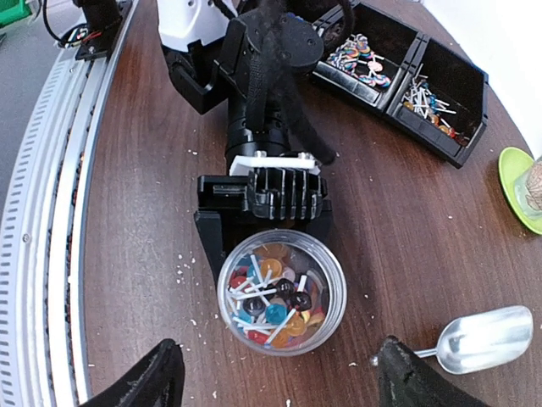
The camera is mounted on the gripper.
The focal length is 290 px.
I want to touch the silvery curved scoop. How should I move, in my own frame? 20.2 centimetres to the right / 12.1 centimetres down / 7.3 centimetres forward
